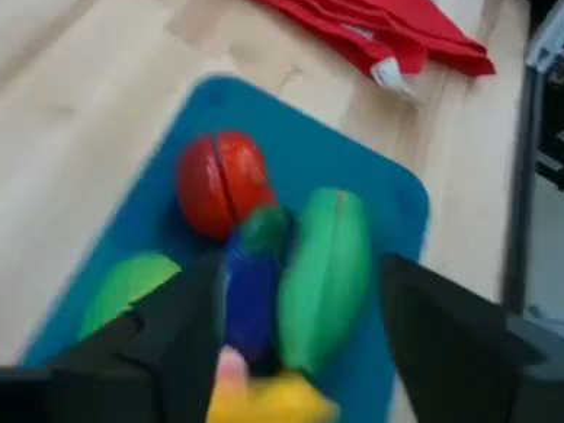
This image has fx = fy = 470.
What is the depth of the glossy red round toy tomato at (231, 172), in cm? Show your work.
Actual size ~ 4.7 cm
Endpoints: (182, 211), (259, 151)
Apparent size = sqrt((259 - 182)**2 + (211 - 151)**2) = 98 px
Distance = focal length * actual size / apparent size = 470 * 4.7 / 98 = 22.5 cm
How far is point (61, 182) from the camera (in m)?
0.25
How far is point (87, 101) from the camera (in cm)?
27.4
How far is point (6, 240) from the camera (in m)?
0.23
